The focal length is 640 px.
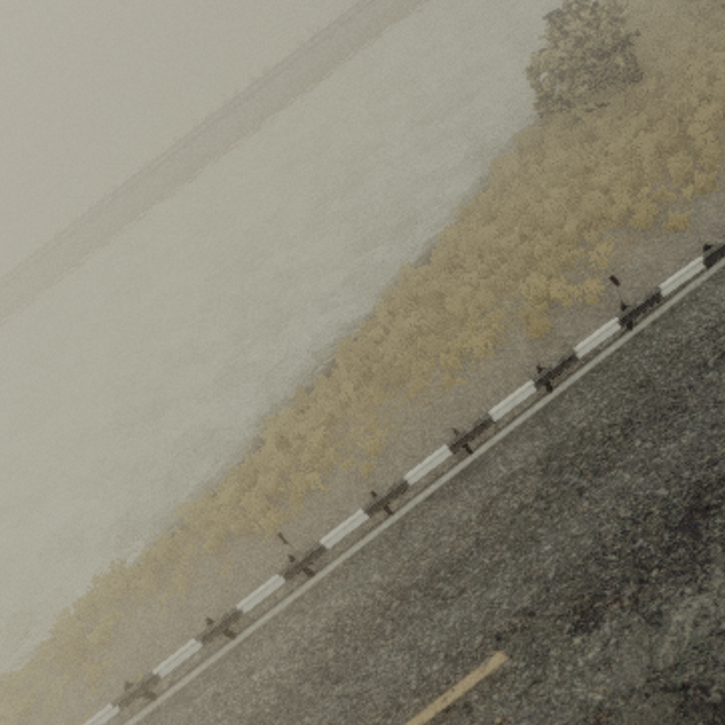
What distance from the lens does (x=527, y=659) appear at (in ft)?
30.7

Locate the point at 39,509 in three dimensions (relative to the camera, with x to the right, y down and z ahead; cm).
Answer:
(-1081, 495, 2169)

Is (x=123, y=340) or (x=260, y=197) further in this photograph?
(x=260, y=197)

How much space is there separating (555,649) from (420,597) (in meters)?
2.54

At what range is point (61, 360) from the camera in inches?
1176

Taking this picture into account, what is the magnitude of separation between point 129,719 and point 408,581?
6.52 meters

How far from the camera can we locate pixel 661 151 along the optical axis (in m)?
16.1

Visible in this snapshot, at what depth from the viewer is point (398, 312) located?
1771cm

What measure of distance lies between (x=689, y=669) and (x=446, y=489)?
519 centimetres

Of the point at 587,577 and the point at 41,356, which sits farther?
the point at 41,356

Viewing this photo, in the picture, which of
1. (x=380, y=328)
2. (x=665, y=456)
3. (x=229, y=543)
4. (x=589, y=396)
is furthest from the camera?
(x=380, y=328)

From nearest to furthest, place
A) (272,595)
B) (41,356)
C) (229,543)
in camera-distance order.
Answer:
(272,595) < (229,543) < (41,356)

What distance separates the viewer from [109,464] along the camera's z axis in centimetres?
2114

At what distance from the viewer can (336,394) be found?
16629 mm

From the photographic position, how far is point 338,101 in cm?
3261

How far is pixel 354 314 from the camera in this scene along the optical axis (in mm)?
18984

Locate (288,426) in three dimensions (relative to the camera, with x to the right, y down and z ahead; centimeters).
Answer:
(-184, 163, 1610)

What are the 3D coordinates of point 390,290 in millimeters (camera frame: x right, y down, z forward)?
(809, -1995, 18024)

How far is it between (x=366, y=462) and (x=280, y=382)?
566 centimetres

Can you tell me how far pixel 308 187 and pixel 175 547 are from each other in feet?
55.0

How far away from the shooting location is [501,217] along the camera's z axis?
57.8 feet

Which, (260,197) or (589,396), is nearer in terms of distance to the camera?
(589,396)
